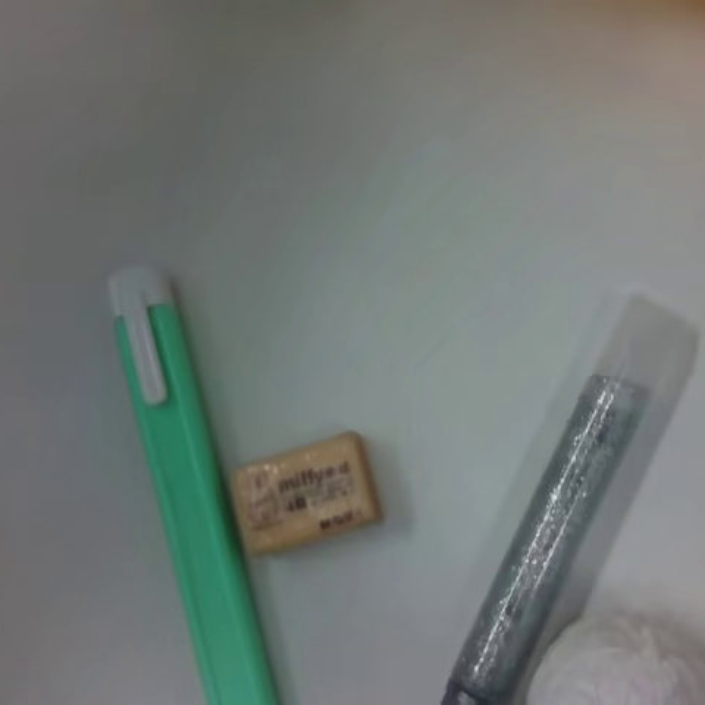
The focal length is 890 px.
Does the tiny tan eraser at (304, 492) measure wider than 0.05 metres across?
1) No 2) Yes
1
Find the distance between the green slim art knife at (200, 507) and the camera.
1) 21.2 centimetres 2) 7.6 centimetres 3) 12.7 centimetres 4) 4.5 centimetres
1
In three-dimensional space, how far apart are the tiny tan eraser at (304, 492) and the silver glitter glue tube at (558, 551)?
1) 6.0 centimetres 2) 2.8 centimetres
1
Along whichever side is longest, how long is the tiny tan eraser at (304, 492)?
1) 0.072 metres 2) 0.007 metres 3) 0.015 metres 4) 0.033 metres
4
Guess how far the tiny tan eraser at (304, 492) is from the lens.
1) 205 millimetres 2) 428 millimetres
1
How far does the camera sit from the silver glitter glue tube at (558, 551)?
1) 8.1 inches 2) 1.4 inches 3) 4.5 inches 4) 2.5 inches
1
